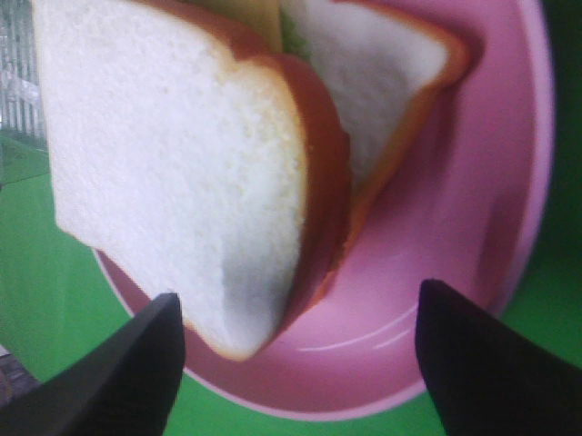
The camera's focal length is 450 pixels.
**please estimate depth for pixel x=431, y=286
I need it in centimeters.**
11.4 centimeters

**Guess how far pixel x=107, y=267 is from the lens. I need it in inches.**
8.8 inches

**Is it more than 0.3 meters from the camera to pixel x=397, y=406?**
no

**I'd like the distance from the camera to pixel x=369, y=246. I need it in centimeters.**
17.2 centimeters

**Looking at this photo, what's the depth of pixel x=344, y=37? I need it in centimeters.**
14.2 centimeters

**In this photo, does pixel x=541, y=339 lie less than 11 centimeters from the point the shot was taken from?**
no

